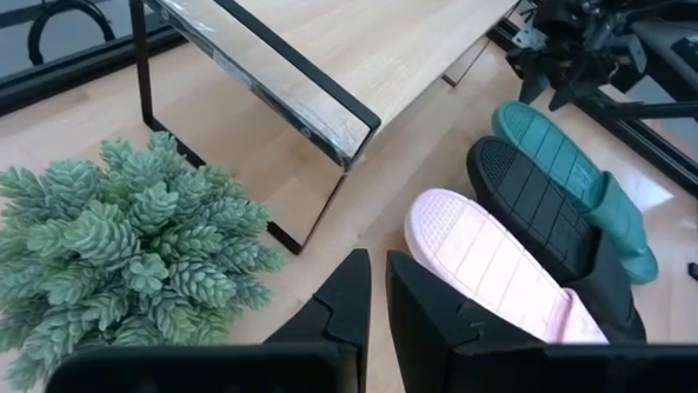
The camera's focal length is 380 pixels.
Which of these two is further from the camera: point <218, 53>, point <485, 173>? Point <485, 173>
Using depth, how far is point <179, 266> from point <485, 173>? 0.316 m
What's the camera depth reading for point <226, 53>? 0.257 m
depth of point <499, 210> 0.385 m
